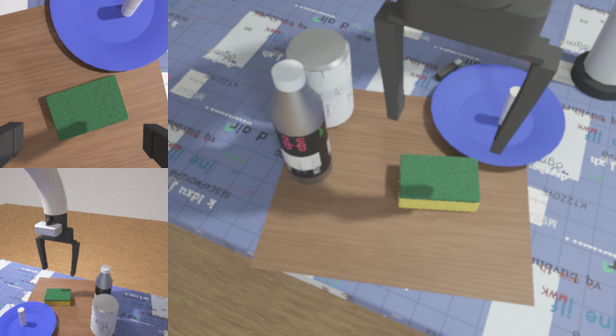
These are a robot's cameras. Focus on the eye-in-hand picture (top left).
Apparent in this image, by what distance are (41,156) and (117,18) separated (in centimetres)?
22.2

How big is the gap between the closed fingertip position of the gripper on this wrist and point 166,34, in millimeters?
186

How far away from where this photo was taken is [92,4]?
270mm

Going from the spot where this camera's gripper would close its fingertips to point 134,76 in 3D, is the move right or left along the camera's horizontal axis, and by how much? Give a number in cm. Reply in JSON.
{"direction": "right", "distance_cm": 7.2}

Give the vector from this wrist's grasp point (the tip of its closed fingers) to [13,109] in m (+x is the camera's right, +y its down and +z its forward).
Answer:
(-0.099, -0.005, 0.125)

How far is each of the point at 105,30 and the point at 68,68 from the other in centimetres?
7.4

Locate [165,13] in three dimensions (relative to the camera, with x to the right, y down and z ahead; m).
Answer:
(0.110, -0.095, 0.264)

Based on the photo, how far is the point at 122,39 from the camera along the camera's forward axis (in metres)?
0.271

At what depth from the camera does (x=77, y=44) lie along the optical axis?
0.858 ft

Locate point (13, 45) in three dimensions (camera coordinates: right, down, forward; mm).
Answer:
(-99, -54, 276)

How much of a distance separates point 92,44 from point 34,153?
173 millimetres

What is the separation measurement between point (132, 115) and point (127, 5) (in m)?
0.145

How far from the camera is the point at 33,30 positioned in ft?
0.904

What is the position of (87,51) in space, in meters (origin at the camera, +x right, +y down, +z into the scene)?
(0.005, -0.044, 0.262)

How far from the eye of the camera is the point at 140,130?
27.9 cm

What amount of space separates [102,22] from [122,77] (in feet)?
0.265

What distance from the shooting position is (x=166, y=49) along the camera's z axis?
0.847 feet

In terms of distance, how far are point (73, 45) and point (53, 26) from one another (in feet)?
0.144

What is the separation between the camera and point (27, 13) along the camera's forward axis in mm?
275

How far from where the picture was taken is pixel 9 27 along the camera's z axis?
27.6 cm

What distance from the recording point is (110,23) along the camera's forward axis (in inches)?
10.66
